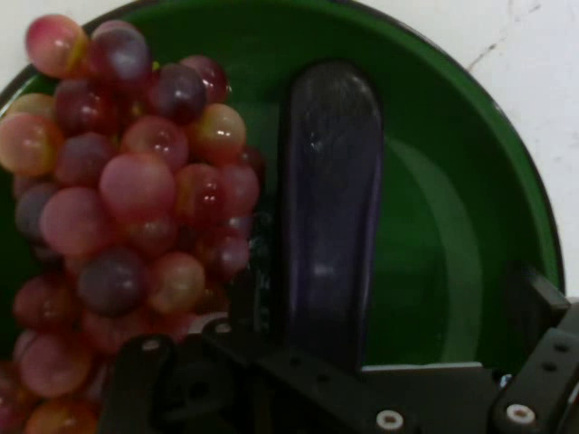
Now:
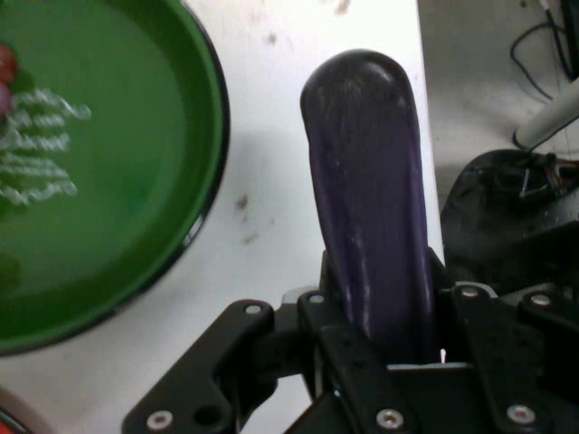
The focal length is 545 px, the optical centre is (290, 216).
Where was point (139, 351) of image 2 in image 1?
out of view
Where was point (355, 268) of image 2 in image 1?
moved
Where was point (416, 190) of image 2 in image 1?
moved
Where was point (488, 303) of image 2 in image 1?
on the gripper
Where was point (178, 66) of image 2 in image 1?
[476, 216]
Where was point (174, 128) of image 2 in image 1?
[454, 298]
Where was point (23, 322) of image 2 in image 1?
out of view
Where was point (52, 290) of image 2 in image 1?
out of view
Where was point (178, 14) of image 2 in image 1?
[507, 158]
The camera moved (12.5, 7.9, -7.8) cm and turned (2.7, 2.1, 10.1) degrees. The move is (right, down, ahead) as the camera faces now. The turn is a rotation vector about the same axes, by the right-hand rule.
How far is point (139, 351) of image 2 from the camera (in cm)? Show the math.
Match in image 1: out of view, so can't triangulate
Estimated depth ≈ 27.5 cm
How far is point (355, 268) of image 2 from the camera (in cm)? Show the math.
Match in image 1: it moved, so can't triangulate
Estimated depth ≈ 15.3 cm
